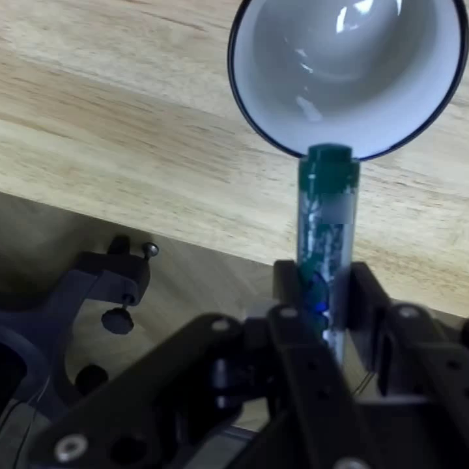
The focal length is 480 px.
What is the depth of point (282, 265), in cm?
16.1
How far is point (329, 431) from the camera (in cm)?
7.7
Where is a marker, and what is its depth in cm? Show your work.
Location: (324, 238)
Edge pixels: (297, 249), (351, 252)
Span in the image = √((351 - 297)² + (252 - 249)²) = 54 px
Physical span ≈ 1.8 cm
Distance = focal length × physical span / span in the image = 480 × 1.8 / 54 = 16.0 cm
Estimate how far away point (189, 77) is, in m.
0.301
